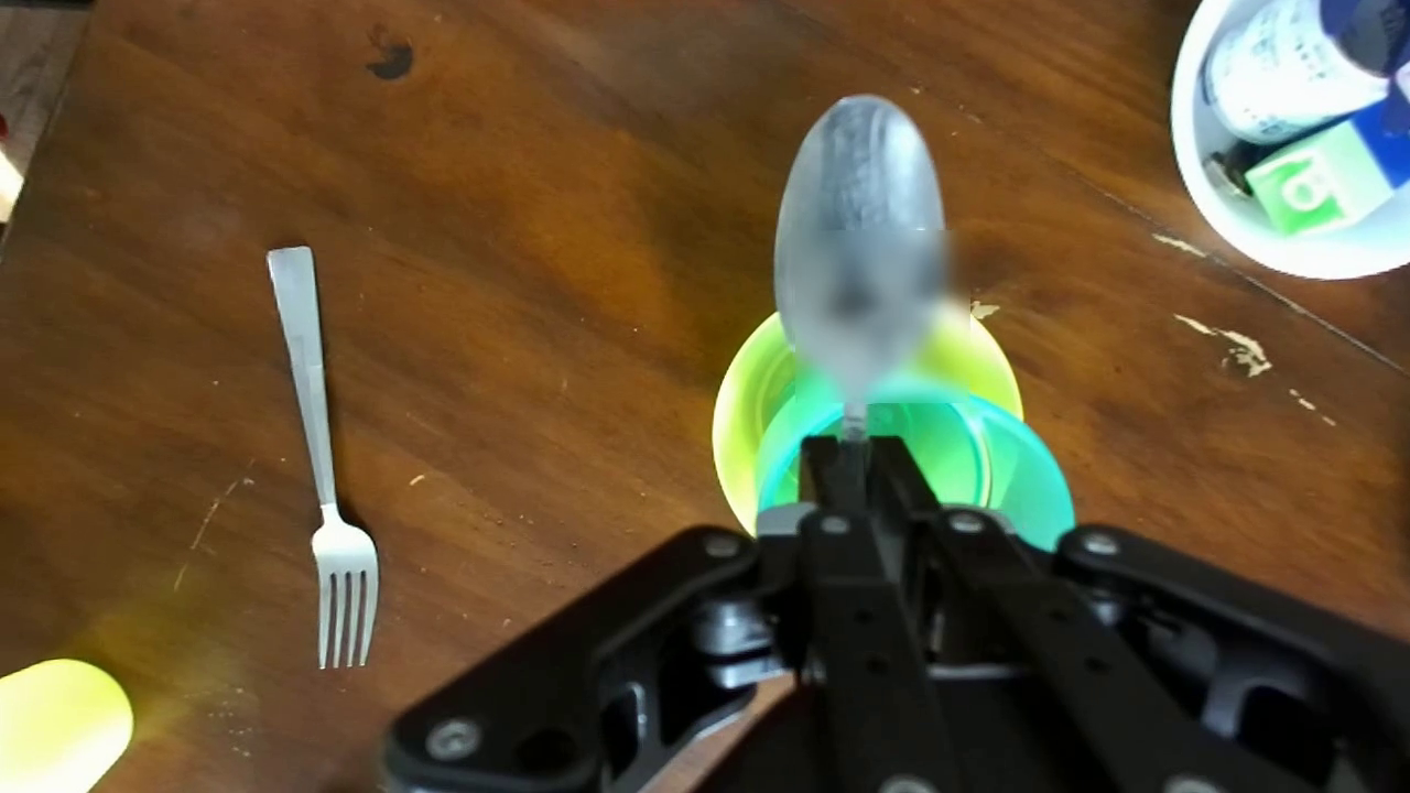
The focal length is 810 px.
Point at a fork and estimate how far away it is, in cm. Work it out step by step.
Pixel: (311, 386)
Endpoints: (302, 246), (355, 667)
Apparent size = √((355 − 302)² + (667 − 246)²) = 424 px
True size ≈ 19.3 cm
Depth = focal length × true size ÷ apparent size = 810 × 19.3 ÷ 424 = 36.9 cm
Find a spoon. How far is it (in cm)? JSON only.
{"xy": [859, 209], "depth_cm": 16.5}
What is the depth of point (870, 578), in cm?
10.7
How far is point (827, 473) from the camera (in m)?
0.151
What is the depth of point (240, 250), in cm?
34.8
